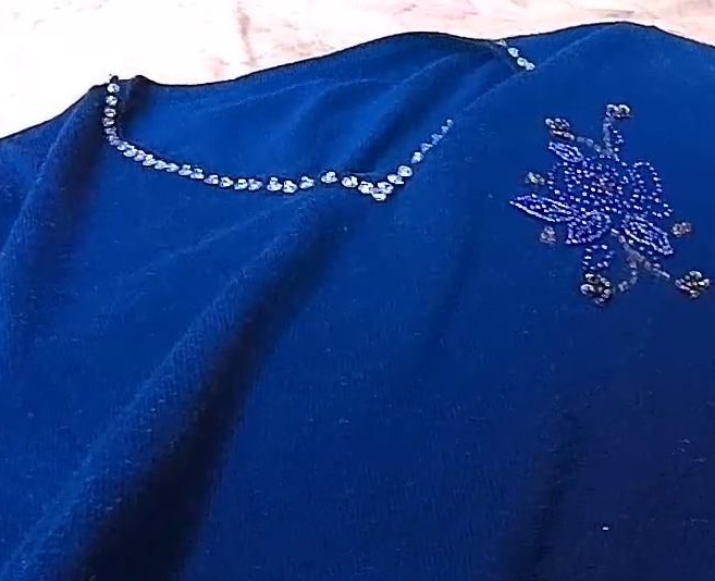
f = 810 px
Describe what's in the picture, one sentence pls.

A deep blue knitted top lies on a pale surface, with some folds in the fabric, a line of sparkly stones along the neckline and a beaded floral design to the right.

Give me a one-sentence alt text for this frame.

Close-up of a blue knit garment with shiny neckline trim and a beaded flower.

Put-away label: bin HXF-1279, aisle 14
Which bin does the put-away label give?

Bin HXF-1279

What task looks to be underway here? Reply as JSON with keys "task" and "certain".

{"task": "possibly handling or folding a garment", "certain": false}

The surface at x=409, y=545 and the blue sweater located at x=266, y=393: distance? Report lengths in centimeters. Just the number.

5.9

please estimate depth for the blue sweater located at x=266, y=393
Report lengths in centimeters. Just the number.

20.9

